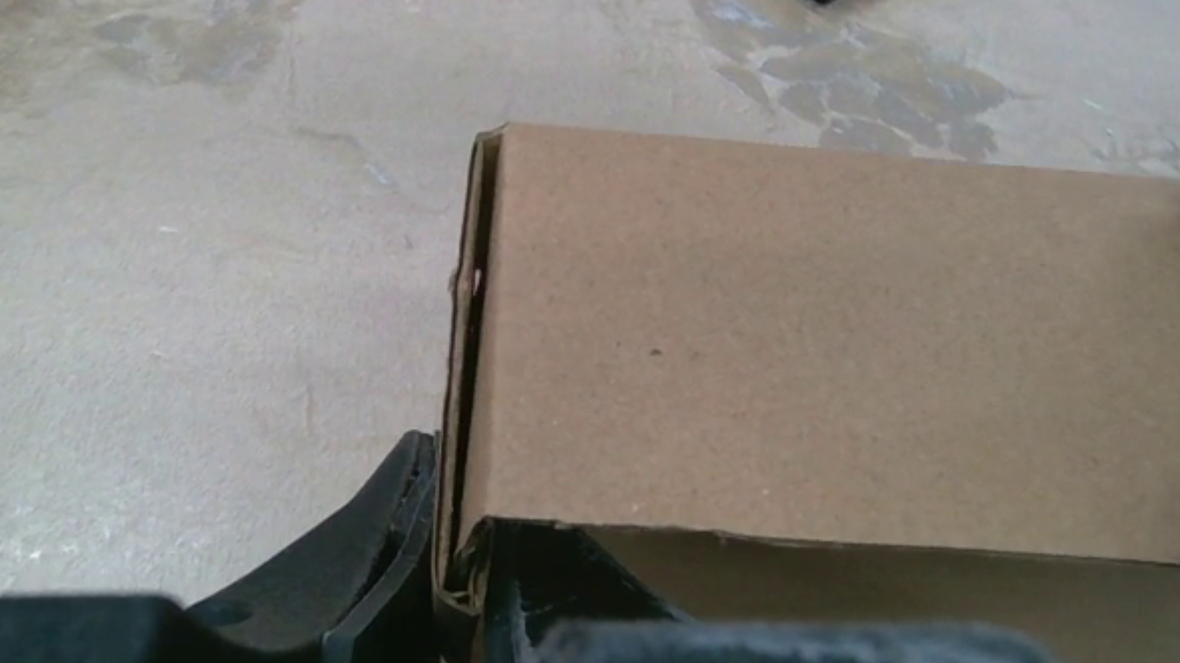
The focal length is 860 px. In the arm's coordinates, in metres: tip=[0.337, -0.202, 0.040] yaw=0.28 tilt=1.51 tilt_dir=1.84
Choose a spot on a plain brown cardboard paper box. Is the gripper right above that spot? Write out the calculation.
Plain brown cardboard paper box: pixel (899, 388)
Spot straight below the gripper: (465, 446)
Offset right in the picture ≈ 0.035 m
Offset up in the picture ≈ -0.030 m, after correcting for the viewing angle (in raw pixels, the point is above the landing spot)
Picture right, in the arm's axes = (cos(yaw), sin(yaw)) = (cos(0.28), sin(0.28)) = (0.961, 0.276)
Picture up, in the arm's axes = (-sin(yaw), cos(yaw)) = (-0.276, 0.961)
Move = offset right · picture right + offset up · picture up = 0.035 · (0.961, 0.276) + (-0.030) · (-0.276, 0.961) = (0.042, -0.019) m
New position = tip + move = (0.337, -0.202) + (0.042, -0.019) = (0.379, -0.221) m
Distance to move = √(0.042² + (-0.019)²) = 0.046 m
Lined up (within 0.02 m)? 0.046 ≥ 0.02, so no
